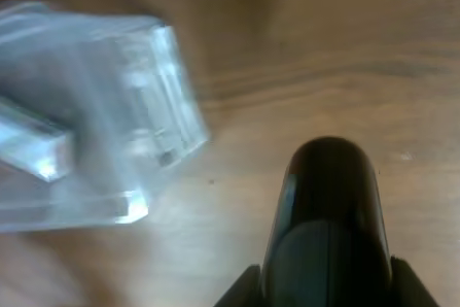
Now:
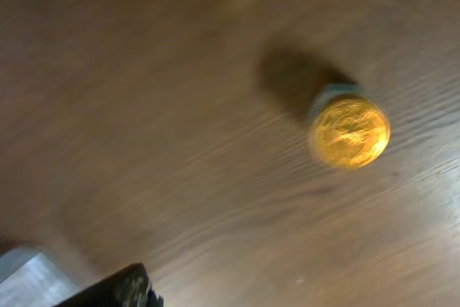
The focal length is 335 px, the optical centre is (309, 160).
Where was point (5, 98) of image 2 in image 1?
out of view
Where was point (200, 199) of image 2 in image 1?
[348, 22]
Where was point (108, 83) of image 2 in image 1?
out of view
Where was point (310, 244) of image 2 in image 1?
[439, 119]
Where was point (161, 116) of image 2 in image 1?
out of view
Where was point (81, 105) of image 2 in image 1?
out of view
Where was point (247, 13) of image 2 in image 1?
out of view
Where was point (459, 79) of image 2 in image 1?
out of view
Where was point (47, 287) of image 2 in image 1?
[168, 62]
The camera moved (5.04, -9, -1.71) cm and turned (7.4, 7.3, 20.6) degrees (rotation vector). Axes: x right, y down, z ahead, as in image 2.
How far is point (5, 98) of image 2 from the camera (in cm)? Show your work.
Match in image 1: out of view, so can't triangulate
Depth ≈ 22.1 cm
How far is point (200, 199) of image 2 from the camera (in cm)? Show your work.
Match in image 1: (348, 22)
Lens distortion: small
Corrected for the turn = (348, 22) rotated by (-7.4, -7.3, -20.6) degrees = (264, 72)
Disparity in y = 72 - 199 = -127 px
Pixels from centre = 72 - 160 = -88 px
Depth = (focal length * move down - pixels from centre * move ahead) / disparity = (335 * (-9) - (-88) * (-1.71)) / (-127) = (-3015 - 150.48) / (-127) = -3165.48 / (-127) = 24.9 cm
